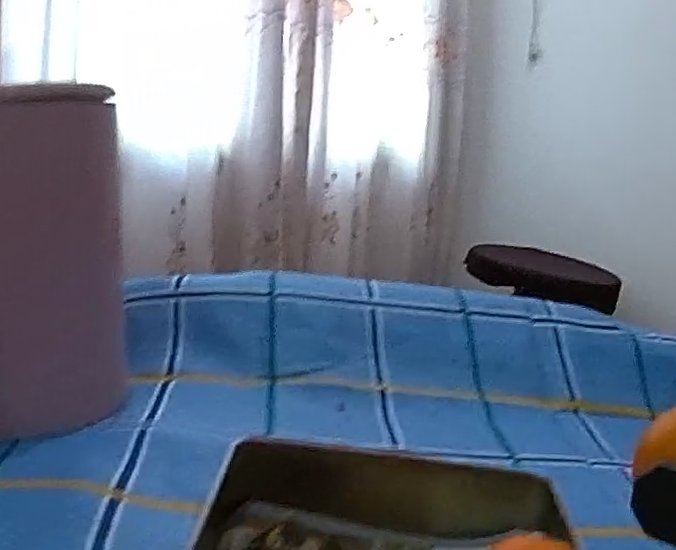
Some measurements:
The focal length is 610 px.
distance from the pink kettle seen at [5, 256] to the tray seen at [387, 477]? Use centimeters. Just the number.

23.8

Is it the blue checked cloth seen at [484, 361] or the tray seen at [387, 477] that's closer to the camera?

tray

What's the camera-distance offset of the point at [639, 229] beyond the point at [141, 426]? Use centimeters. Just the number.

205.2

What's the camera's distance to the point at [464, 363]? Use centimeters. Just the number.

46.0

